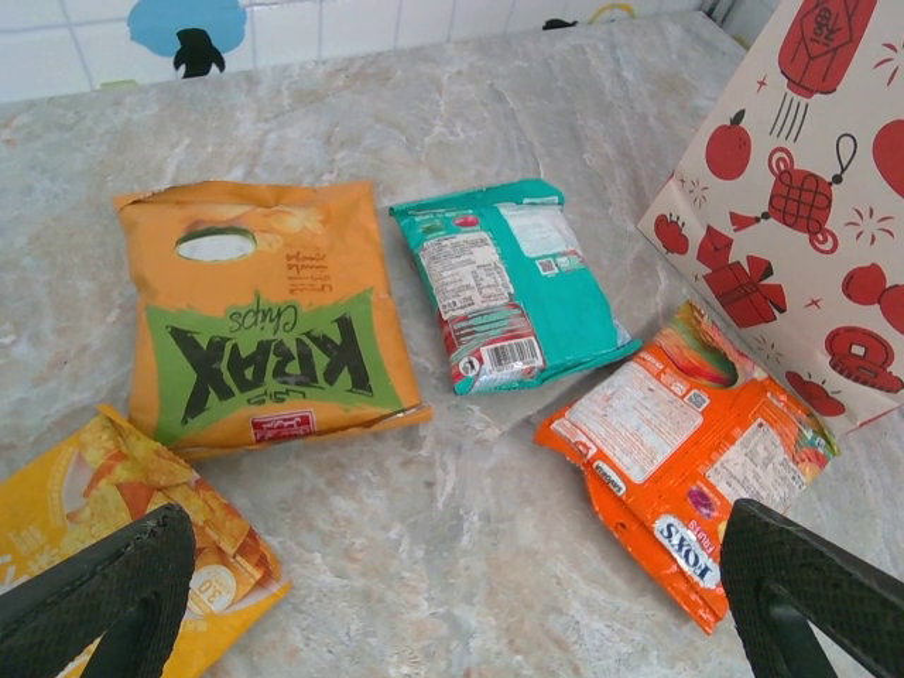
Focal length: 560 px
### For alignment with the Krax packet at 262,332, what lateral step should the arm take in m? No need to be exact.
left: 0.11 m

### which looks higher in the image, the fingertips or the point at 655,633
the fingertips

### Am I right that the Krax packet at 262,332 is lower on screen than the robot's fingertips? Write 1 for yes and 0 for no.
0

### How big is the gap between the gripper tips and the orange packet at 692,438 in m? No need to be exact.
0.26 m

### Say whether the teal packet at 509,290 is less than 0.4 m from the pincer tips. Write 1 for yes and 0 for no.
1

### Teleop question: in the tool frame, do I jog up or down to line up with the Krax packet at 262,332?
down

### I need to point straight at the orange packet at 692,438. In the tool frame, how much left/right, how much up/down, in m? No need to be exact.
right: 0.14 m, then down: 0.12 m

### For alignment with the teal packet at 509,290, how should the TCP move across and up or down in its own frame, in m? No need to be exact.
right: 0.03 m, then down: 0.06 m

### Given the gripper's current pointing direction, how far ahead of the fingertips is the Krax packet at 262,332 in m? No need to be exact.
0.20 m

